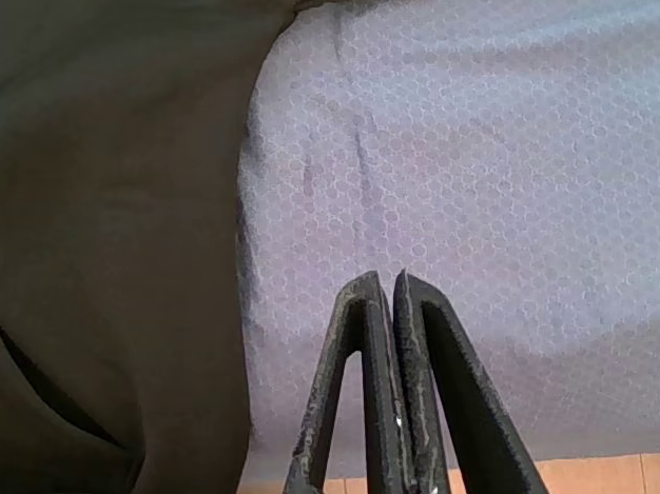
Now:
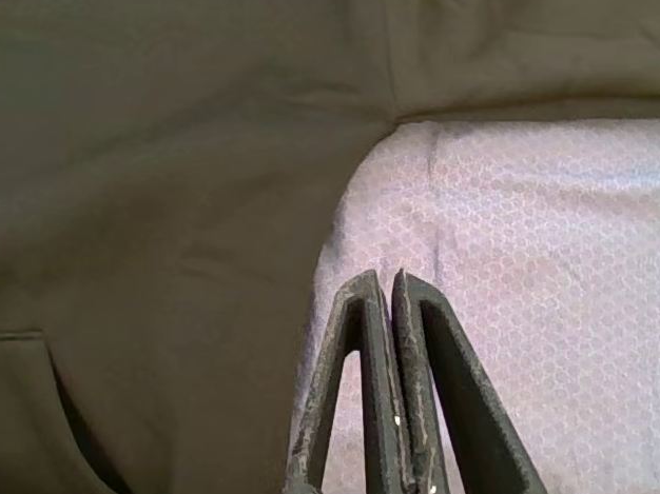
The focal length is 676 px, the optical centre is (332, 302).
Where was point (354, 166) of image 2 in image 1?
[259, 64]
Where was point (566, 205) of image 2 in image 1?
[481, 67]
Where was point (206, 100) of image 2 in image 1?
[90, 19]
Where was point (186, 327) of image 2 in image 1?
[118, 259]
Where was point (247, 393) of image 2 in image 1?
[192, 313]
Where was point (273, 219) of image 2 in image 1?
[184, 133]
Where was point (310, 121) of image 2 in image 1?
[203, 23]
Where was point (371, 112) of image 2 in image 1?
[265, 2]
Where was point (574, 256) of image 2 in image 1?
[495, 118]
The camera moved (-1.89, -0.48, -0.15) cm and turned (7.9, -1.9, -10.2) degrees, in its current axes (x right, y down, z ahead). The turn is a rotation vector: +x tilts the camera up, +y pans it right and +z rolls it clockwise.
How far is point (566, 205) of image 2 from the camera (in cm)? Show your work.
Match in image 1: (481, 67)
Lens distortion: small
Without the rotation = (481, 67) rotated by (-7.9, 1.9, 10.2) degrees = (529, 196)
Shift in x = 529 - 566 = -37 px
Pixels from centre = 529 - 332 = 197 px
Depth = (focal length * move right - pixels from centre * move ahead) / shift = (676 * (-1.89) - 197 * (-0.15)) / (-37) = (-1277.64 - (-29.55)) / (-37) = -1248.09 / (-37) = 33.7 cm
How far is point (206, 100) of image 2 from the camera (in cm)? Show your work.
Match in image 1: (90, 19)
Lens distortion: small
Without the rotation = (90, 19) rotated by (-7.9, 1.9, 10.2) degrees = (169, 91)
Shift in x = 169 - 206 = -37 px
Pixels from centre = 169 - 332 = -163 px
Depth = (focal length * move right - pixels from centre * move ahead) / shift = (676 * (-1.89) - (-163) * (-0.15)) / (-37) = (-1277.64 - 24.45) / (-37) = -1302.09 / (-37) = 35.2 cm
